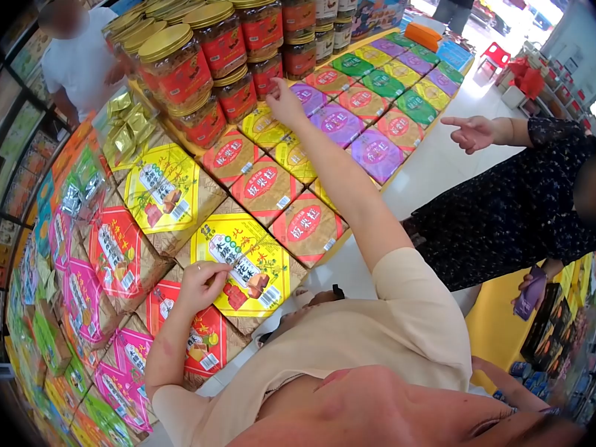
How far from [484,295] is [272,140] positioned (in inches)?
54.87

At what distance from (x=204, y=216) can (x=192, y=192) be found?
50 millimetres

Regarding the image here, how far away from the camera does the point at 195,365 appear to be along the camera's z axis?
35.2 cm

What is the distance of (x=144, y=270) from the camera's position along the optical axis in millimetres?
343

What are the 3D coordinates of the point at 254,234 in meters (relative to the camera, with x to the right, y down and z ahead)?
(-0.078, 0.020, 0.402)

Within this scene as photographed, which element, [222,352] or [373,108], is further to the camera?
[373,108]

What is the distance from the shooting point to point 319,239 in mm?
391

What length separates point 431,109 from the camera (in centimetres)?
47.2

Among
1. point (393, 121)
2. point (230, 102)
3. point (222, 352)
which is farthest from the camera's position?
point (393, 121)

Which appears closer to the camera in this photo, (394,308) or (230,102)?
(394,308)

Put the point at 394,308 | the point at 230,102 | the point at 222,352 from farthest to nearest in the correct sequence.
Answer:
the point at 230,102 → the point at 222,352 → the point at 394,308

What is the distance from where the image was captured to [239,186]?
16.31 inches

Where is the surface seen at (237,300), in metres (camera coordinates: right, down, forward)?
(-0.106, 0.135, 0.377)

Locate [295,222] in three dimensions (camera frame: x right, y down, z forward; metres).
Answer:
(-0.004, -0.002, 0.397)

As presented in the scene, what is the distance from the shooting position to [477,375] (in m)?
0.545

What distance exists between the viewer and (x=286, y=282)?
15.08 inches

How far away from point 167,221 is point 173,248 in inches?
1.97

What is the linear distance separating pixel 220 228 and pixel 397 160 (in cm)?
37.6

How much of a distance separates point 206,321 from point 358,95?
1.926ft

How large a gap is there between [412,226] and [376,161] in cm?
72.4

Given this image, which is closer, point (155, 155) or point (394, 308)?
point (394, 308)

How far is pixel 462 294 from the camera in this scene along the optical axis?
4.254 feet

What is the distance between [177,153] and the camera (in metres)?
0.394
